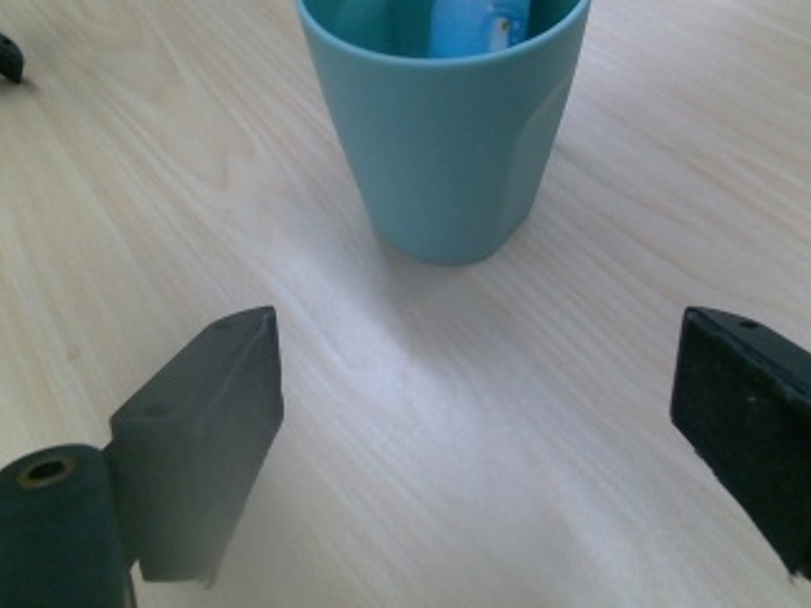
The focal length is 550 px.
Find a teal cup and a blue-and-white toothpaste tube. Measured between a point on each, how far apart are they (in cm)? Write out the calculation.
Teal cup: pixel (447, 122), depth ≈ 15.1 cm
Blue-and-white toothpaste tube: pixel (477, 26), depth ≈ 15.8 cm
Gap across the image ≈ 3.1 cm
Depth gap = 15.8 − 15.1 = 0.7 cm
Total distance = √(gap across the image² + depth gap²) = √(3.1² + 0.7²) = 3.2 cm
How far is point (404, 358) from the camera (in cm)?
20.7
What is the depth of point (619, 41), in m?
0.293
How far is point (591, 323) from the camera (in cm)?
21.0
